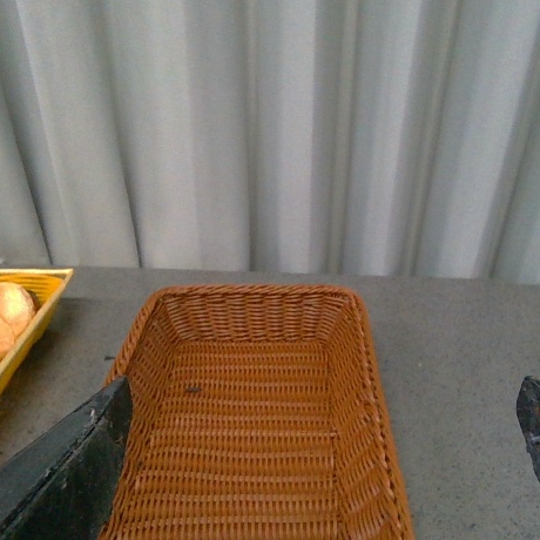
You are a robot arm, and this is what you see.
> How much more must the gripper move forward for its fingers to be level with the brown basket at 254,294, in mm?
around 381 mm
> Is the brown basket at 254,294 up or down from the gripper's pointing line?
down
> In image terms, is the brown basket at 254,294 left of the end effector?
yes
